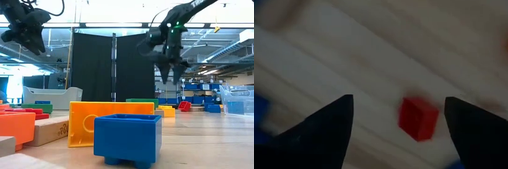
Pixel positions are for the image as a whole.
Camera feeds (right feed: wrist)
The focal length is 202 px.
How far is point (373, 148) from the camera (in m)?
0.226
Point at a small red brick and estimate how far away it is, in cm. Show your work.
Position in the image: (418, 118)
Opposite edges: (399, 112), (435, 124)
Apparent size = √((435 - 399)² + (124 - 112)²) = 38 px
True size ≈ 3.7 cm
Distance = focal length · true size / apparent size = 202 · 3.7 / 38 = 19.7 cm
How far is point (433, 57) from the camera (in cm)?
20.5
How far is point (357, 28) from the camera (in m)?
0.200
